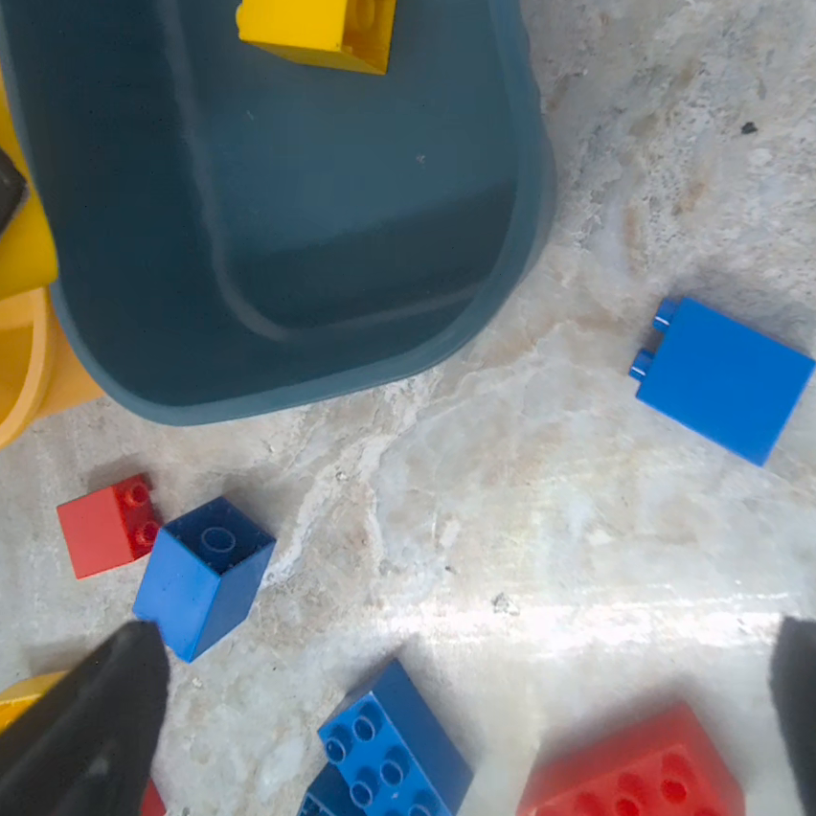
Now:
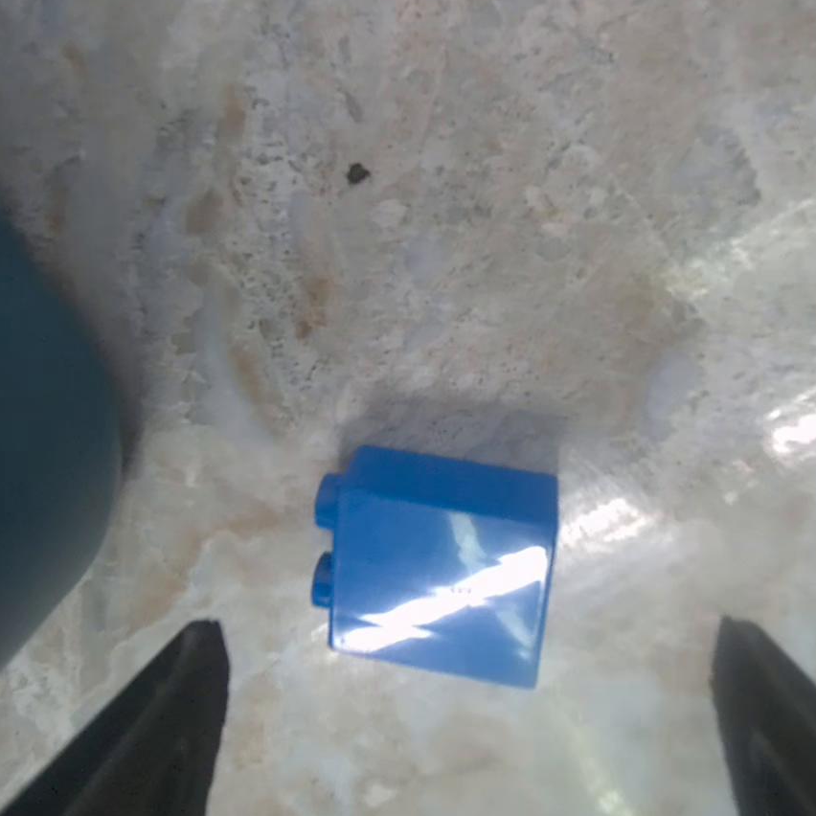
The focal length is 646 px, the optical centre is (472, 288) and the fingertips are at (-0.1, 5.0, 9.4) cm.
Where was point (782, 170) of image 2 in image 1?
out of view
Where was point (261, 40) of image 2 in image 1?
[720, 39]
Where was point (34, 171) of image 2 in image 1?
[552, 74]
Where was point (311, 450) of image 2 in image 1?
[651, 286]
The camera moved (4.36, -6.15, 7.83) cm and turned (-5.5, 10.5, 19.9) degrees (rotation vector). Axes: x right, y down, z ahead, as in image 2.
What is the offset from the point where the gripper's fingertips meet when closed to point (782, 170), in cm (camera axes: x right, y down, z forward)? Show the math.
In image 1: out of view, so can't triangulate
Depth ≈ 10.3 cm
Right of the camera = (x - centre x) · depth / focal length = (782 - 472) · 10.3 / 646 = 4.9 cm
Down from the camera = (y - centre y) · depth / focal length = (170 - 288) · 10.3 / 646 = -1.9 cm
From the fingertips = (right, down, depth) - fingertips = (4.9, -1.9, 10.3) - (-0.1, 5.0, 9.4) = (5.0, -6.9, 0.9) cm
Would closing now pinch that exact spot? no
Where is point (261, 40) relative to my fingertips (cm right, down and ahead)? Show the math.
In image 1: (720, 39)
Lens distortion: small
Corrected for the turn = (720, 39) rotated by (5.5, -10.5, -19.9) degrees = (493, -74)
Shift in x = 493 - 261 = 232 px
Pixels from centre = 493 - 472 = 21 px
Depth = (focal length · move right - pixels from centre · move ahead) / shift = (646 · 4.36 - 21 · 7.83) / 232 = (2816.56 - 164.43) / 232 = 2652.13 / 232 = 11.4 cm
Right of the camera ≈ -3.7 cm
Down from the camera ≈ -4.1 cm
From the fingertips = (right, down, depth) - fingertips = (-3.7, -4.1, 11.4) - (-0.1, 5.0, 9.4) = (-3.6, -9.1, 2.0) cm
Would closing now pinch that exact spot? no
